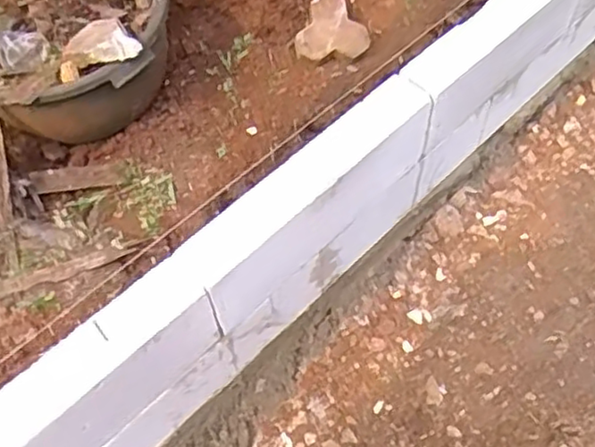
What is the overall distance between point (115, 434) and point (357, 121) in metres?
0.725

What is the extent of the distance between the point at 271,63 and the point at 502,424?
1.059 meters

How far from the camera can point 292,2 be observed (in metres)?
1.795

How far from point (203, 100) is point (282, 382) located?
0.730 meters

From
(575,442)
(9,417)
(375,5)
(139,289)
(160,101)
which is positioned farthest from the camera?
(375,5)

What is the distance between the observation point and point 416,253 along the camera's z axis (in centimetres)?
166.9

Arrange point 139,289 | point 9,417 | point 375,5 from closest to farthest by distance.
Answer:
point 9,417 < point 139,289 < point 375,5

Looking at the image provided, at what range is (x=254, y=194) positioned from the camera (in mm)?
1203

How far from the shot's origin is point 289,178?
4.038ft

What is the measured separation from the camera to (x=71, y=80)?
141.9cm

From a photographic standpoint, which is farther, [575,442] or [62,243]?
[62,243]

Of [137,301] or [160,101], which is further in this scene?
[160,101]

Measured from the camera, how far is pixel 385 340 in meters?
1.562

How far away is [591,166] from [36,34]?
141.6 cm

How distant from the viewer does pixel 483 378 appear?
1.469 m

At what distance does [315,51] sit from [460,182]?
0.518 meters

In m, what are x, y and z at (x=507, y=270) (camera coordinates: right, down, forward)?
(0.508, 0.113, 1.609)

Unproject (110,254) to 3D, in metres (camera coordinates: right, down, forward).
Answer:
(-0.429, 0.071, 1.545)

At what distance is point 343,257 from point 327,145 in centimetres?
31.3

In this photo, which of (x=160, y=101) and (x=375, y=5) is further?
(x=375, y=5)

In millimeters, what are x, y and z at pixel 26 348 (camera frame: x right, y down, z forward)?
(-568, 261, 1418)

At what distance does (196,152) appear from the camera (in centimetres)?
168.1

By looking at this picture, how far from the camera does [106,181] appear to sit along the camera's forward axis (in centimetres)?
159.5
